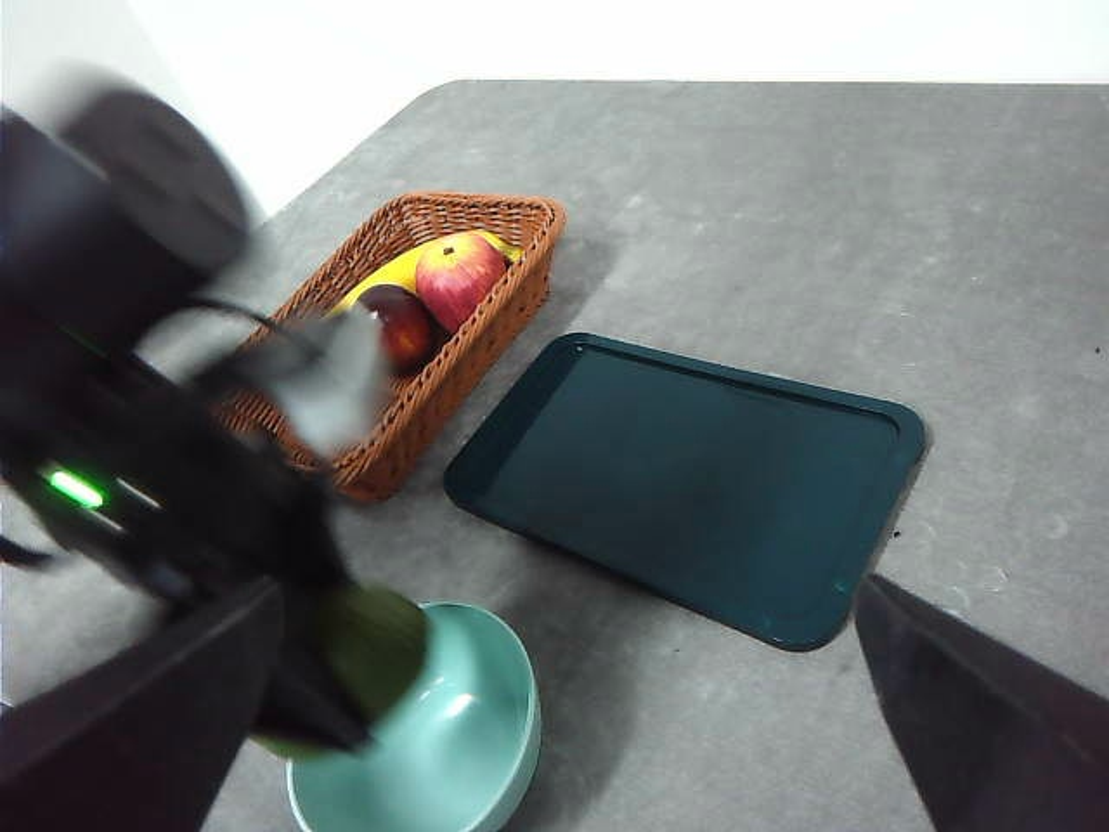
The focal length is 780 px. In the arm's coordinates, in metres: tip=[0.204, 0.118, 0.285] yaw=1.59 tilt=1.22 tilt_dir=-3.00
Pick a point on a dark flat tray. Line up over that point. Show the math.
Dark flat tray: pixel (693, 484)
Spot straight below the gripper: below the picture
Offset right in the picture ≈ -0.005 m
Offset up in the picture ≈ 0.243 m
Picture right, in the arm's axes = (cos(yaw), sin(yaw)) = (cos(1.59), sin(1.59)) = (-0.019, 1.000)
Picture up, in the arm's axes = (-sin(yaw), cos(yaw)) = (-1.000, -0.019)
Move = offset right × picture right + offset up × picture up = -0.005 × (-0.019, 1.000) + 0.243 × (-1.000, -0.019) = (-0.243, -0.010) m
Target = tip + move = (0.204, 0.118) + (-0.243, -0.010) = (-0.039, 0.108) m
Distance to move = √((-0.243)² + (-0.010)²) = 0.243 m
Already lined up (within 0.02 m)? 0.243 ≥ 0.02, so no
